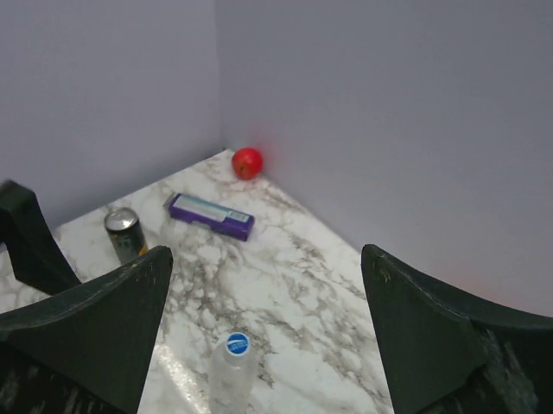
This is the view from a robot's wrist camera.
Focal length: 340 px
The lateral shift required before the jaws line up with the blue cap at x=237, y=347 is 0.041 meters left.
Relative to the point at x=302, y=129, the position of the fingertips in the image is lower.
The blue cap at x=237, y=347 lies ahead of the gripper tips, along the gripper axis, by 0.046 meters.
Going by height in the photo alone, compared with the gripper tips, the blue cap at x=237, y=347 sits lower.
